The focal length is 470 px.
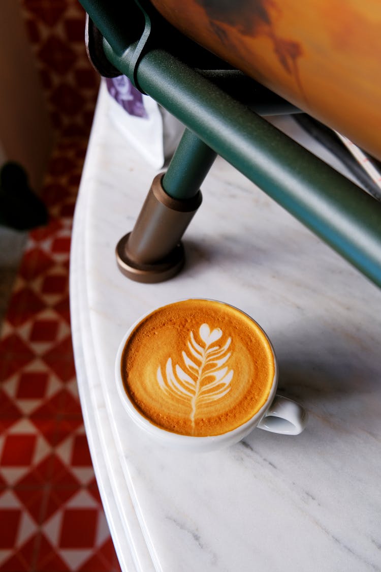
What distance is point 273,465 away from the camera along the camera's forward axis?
0.27 meters

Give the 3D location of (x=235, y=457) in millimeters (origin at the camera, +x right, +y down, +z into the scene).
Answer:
(26, 100, 275)

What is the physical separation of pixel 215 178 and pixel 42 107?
2.92ft

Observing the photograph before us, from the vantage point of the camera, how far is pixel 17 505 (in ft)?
2.46

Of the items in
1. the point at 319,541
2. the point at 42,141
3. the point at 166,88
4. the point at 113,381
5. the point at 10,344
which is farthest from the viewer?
the point at 42,141

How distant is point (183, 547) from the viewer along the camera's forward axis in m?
0.25

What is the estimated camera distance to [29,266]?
103cm

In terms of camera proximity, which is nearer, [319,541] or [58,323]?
[319,541]

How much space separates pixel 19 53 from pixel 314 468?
3.50 ft

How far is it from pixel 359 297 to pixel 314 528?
171 mm

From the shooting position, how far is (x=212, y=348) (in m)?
0.28

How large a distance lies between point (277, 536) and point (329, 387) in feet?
0.32

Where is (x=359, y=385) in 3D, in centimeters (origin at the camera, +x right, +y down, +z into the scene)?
(11, 6, 31)

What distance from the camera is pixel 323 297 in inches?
14.0

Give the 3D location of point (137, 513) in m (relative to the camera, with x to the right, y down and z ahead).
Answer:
(-0.03, 0.13, 0.26)

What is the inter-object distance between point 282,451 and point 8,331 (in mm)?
770

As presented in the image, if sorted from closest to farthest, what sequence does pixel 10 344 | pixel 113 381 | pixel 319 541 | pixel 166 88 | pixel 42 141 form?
pixel 166 88 → pixel 319 541 → pixel 113 381 → pixel 10 344 → pixel 42 141

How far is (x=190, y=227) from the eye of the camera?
1.32ft

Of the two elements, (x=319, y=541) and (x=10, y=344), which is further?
(x=10, y=344)

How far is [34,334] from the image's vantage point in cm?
93

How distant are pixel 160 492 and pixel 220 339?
0.09 m

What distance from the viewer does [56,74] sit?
114 cm
